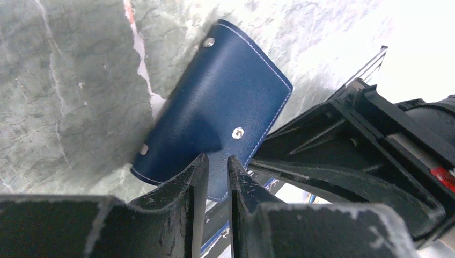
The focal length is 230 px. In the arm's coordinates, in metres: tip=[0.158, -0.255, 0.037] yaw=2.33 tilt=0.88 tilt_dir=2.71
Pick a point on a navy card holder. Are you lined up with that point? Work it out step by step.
Navy card holder: pixel (223, 107)
Going straight down, the gripper lands at: (208, 151)
Gap right in the image ~ 0.015 m
Gap up in the image ~ 0.027 m
Image right, in the arm's axes = (cos(yaw), sin(yaw)) = (cos(2.33), sin(2.33)) = (-0.688, 0.725)
Image up, in the arm's axes = (-sin(yaw), cos(yaw)) = (-0.725, -0.688)
Move = gap right * image right + gap up * image up = 0.015 * (-0.688, 0.725) + 0.027 * (-0.725, -0.688) = (-0.030, -0.008) m
New position = tip + move = (0.158, -0.255) + (-0.030, -0.008) = (0.128, -0.263) m
Distance to move = sqrt((-0.030)**2 + (-0.008)**2) = 0.031 m
Lined up (within 0.02 m)? 0.031 >= 0.02, so no
